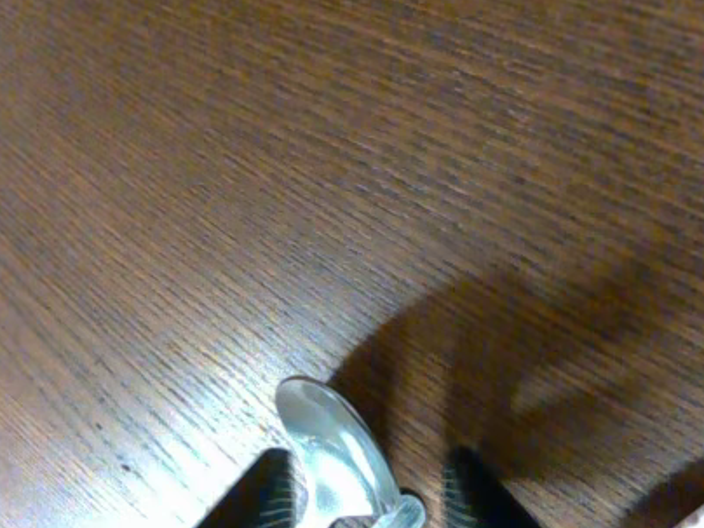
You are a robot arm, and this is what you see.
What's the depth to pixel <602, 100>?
3.0 in.
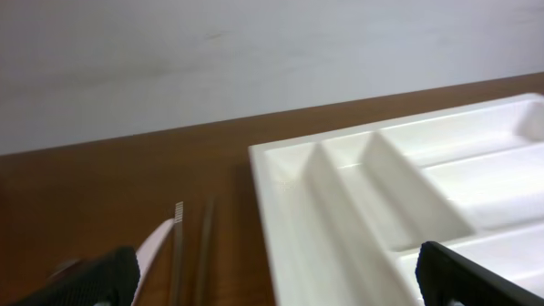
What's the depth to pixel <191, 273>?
11.8 in.
